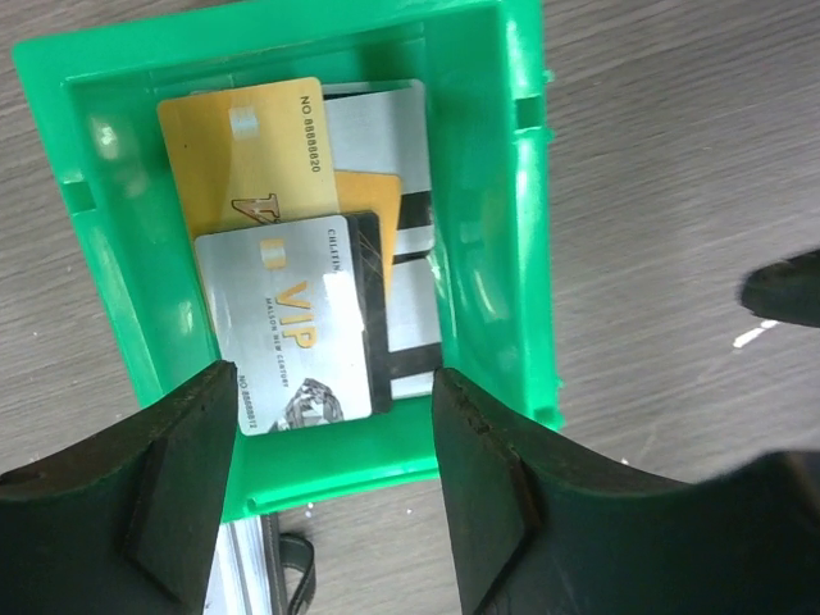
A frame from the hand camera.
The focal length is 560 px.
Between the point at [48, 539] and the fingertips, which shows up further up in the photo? In the photo, the fingertips appear further up.
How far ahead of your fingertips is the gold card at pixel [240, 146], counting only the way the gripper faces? Counting only the direction the gripper points, the gold card at pixel [240, 146] is ahead of the jaw tips by 7.8 centimeters.
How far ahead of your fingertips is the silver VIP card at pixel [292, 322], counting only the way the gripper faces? Counting only the direction the gripper points, the silver VIP card at pixel [292, 322] is ahead of the jaw tips by 4.8 centimeters.
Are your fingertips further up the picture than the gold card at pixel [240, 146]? No.
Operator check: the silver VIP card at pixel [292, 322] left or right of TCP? Relative to the gripper, the silver VIP card at pixel [292, 322] is on the left.
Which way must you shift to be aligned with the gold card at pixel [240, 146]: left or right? The lateral correction needed for the gold card at pixel [240, 146] is to the left.
